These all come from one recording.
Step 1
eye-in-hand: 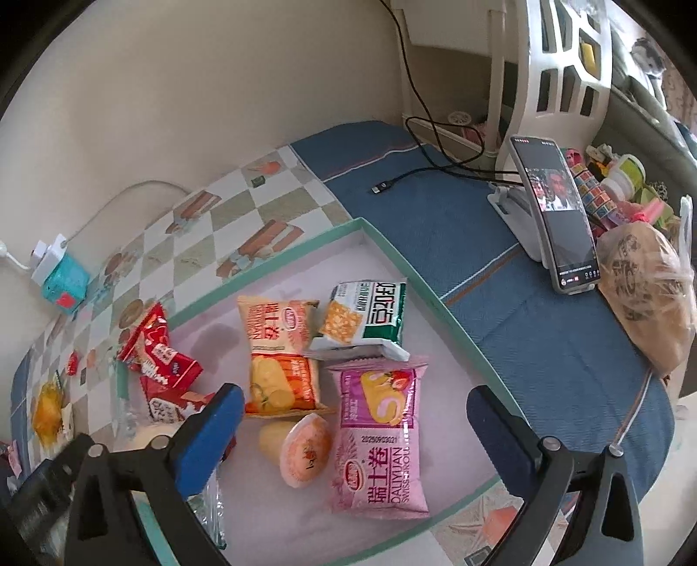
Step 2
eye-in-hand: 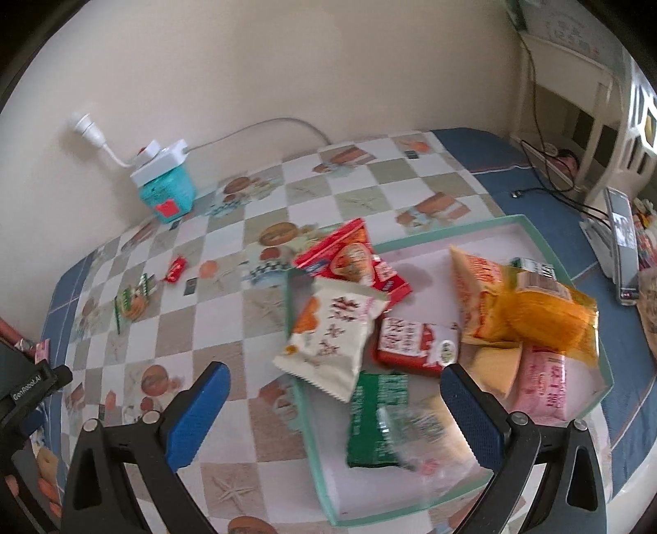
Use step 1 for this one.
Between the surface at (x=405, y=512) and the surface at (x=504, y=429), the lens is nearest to the surface at (x=504, y=429).
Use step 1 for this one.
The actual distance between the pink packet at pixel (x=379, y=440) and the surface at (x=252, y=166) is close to 42.2 cm.
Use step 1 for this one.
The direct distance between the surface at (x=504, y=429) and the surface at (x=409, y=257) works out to 19.6 cm.
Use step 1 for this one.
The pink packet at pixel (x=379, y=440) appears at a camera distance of 13.5 cm.
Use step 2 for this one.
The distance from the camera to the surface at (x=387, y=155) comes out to 37.8 cm.
